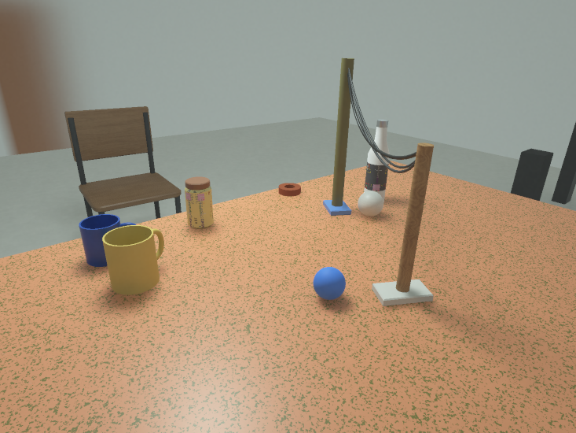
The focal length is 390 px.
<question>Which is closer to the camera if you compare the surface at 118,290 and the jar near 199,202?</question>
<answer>The surface at 118,290.</answer>
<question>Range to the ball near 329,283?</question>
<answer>65.0 cm.</answer>
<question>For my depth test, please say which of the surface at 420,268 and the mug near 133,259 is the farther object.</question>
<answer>The surface at 420,268.</answer>
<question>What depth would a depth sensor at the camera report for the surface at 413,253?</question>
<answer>64.9 cm.</answer>
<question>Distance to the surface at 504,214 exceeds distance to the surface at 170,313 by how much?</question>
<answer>40.9 cm.</answer>
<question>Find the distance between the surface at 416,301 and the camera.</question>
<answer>67.4 cm.</answer>
